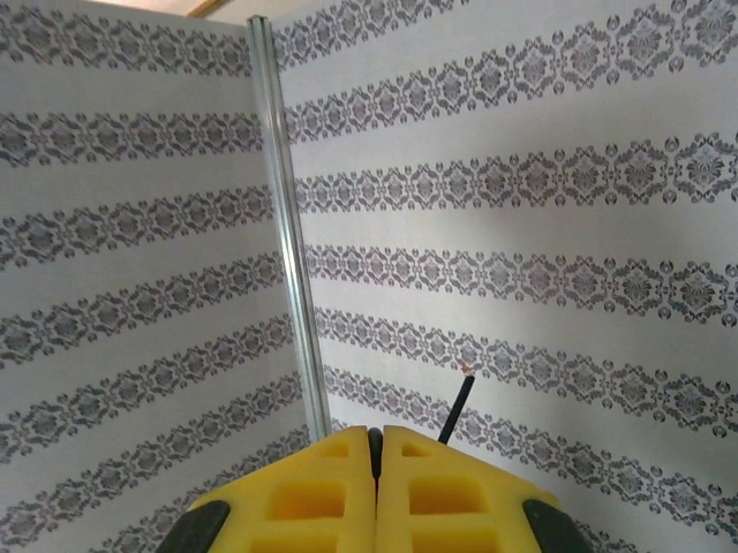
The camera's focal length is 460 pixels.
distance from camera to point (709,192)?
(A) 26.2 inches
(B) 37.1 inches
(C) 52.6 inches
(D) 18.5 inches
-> D
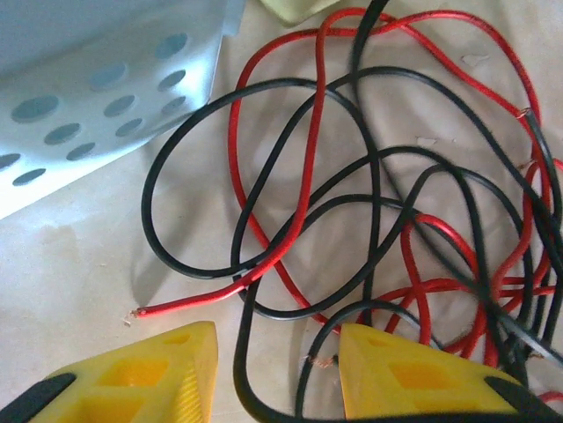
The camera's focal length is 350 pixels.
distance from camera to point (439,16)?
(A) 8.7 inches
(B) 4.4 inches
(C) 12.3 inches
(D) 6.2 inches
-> D
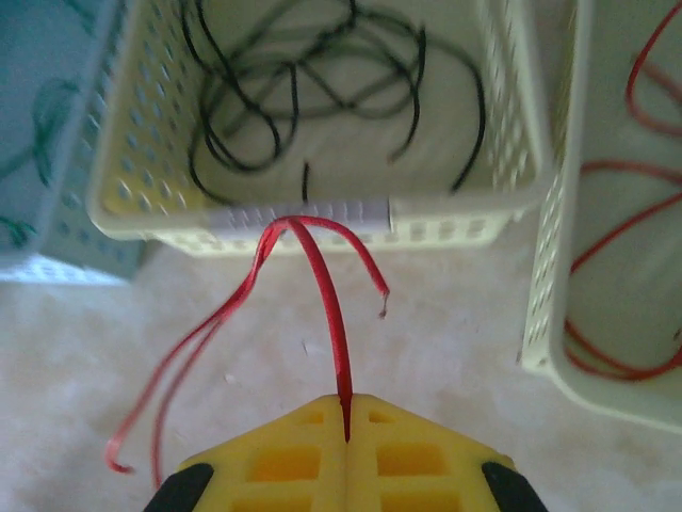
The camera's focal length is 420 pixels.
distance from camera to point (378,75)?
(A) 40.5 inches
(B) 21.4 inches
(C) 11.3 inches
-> C
